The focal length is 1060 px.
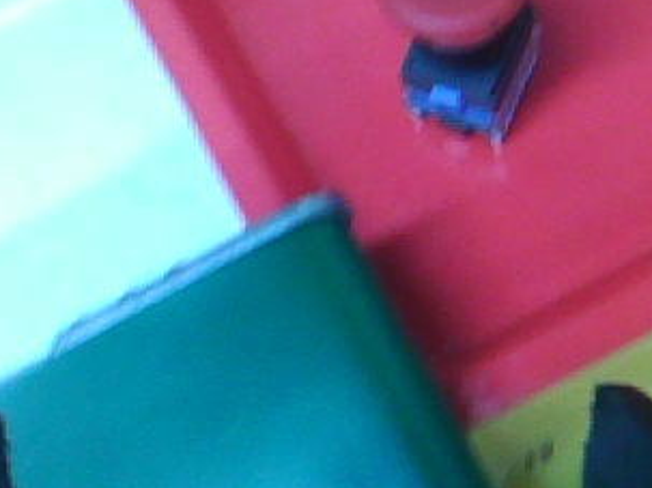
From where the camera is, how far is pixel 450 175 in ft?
1.069

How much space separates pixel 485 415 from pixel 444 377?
0.014m

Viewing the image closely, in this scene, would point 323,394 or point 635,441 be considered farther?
point 323,394

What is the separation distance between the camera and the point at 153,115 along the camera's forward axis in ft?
1.161

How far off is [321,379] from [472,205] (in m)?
0.098

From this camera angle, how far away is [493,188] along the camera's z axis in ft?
1.057

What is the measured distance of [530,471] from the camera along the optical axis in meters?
0.300

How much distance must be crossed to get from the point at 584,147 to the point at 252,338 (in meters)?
0.127

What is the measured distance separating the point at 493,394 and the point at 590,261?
5.8 cm

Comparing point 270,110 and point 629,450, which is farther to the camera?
point 270,110

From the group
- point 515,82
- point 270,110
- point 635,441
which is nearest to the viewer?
point 635,441

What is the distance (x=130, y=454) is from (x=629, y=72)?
0.186 metres

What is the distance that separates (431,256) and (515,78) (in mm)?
58

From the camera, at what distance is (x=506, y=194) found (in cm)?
32.1

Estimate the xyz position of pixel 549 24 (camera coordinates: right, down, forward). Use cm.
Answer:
(7.0, -6.9, 33.3)

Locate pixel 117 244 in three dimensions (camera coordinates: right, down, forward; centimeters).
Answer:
(-6.8, 0.0, 34.3)

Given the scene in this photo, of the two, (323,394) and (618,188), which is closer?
(323,394)

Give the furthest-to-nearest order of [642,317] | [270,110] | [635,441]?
[270,110], [642,317], [635,441]

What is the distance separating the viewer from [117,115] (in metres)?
0.357

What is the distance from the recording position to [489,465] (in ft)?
0.977

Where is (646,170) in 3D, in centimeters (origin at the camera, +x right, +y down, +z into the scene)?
(9.4, -2.2, 31.4)

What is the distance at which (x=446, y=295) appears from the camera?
1.035 feet

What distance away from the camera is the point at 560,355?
0.277 m
